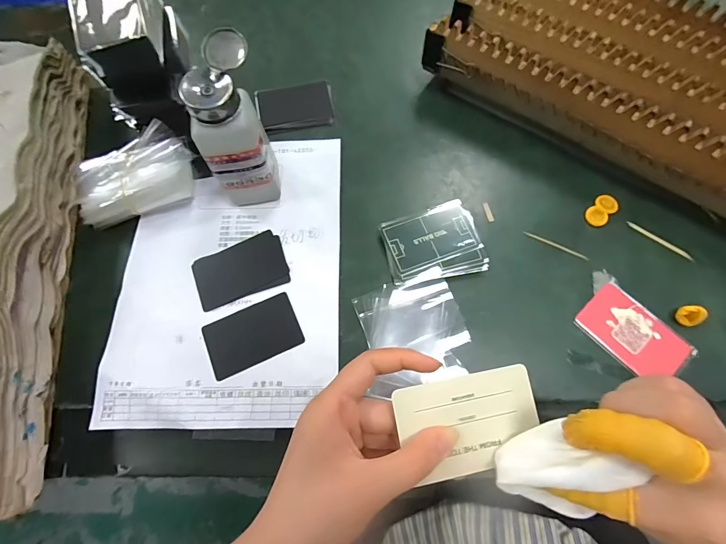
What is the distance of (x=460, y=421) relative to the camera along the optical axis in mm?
209

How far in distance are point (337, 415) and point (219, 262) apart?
0.225m

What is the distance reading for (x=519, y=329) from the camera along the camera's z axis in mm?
330

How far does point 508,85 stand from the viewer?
1.209 ft

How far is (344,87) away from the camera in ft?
1.416

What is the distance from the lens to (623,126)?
33.1cm

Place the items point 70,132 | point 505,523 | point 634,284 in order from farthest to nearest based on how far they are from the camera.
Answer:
point 70,132 > point 634,284 > point 505,523

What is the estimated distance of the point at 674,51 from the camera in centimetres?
35.2

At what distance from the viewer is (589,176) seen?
0.373 meters

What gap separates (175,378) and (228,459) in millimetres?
84

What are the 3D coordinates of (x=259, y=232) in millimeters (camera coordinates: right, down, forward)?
(-107, -41, 368)

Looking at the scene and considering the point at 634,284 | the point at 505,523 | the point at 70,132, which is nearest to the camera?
the point at 505,523

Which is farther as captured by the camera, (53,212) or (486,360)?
(53,212)

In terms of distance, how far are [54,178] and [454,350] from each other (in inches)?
16.84

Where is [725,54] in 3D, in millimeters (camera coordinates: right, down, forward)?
(340, -204, 334)

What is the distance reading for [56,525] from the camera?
97.8 centimetres

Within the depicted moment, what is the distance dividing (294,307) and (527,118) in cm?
31.9

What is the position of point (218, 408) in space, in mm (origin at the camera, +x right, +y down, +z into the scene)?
(-124, 118, 307)

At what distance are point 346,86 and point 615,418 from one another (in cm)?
42.0

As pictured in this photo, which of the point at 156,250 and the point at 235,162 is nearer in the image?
the point at 235,162

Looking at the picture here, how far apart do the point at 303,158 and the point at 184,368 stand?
24.4 centimetres

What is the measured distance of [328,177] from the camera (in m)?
0.384
